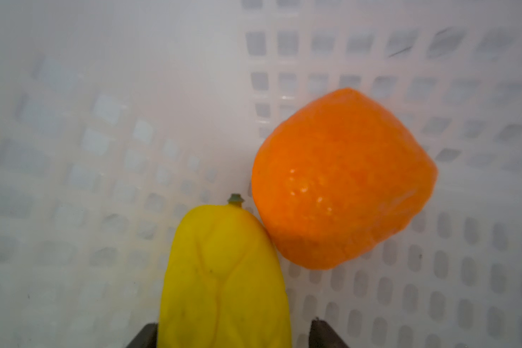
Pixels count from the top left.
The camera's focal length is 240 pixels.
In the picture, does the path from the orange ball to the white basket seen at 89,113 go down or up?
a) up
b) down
a
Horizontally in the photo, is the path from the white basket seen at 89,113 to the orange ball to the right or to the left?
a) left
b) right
b
